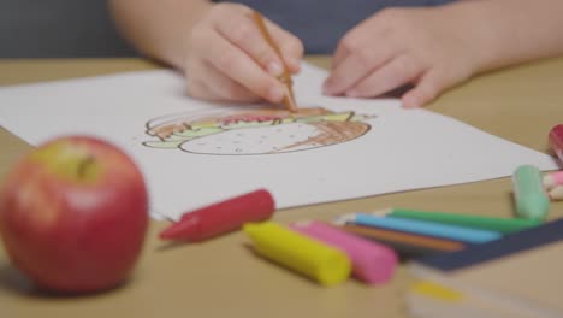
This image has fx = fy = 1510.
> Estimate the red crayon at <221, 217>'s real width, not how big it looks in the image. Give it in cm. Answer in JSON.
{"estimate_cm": 2.3}
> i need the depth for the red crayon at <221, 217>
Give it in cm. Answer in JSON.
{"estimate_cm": 113.7}
